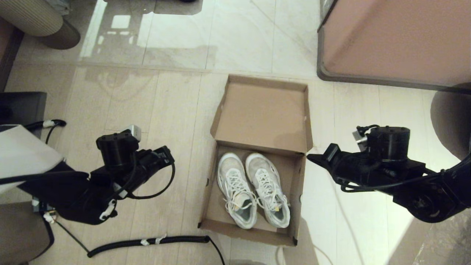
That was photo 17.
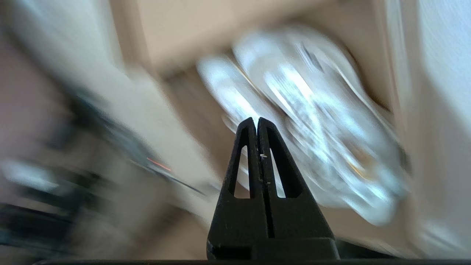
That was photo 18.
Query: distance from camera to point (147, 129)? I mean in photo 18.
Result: Close to 80.7 cm.
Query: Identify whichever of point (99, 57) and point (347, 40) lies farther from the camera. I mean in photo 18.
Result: Looks like point (99, 57).
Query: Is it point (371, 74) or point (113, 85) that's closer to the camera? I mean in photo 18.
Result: Going with point (371, 74).
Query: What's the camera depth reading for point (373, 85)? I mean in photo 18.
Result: About 28.9 cm from the camera.
